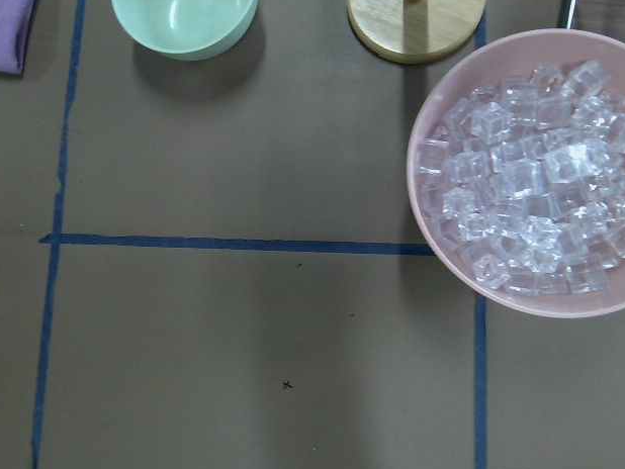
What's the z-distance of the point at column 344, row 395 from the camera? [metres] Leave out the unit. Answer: 0.414
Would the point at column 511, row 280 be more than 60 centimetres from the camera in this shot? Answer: No.
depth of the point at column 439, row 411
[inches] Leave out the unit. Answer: 15.9
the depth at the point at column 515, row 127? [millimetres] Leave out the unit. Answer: 362
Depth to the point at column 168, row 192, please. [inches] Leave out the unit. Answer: 17.8
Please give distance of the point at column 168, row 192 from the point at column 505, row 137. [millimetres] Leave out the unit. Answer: 305
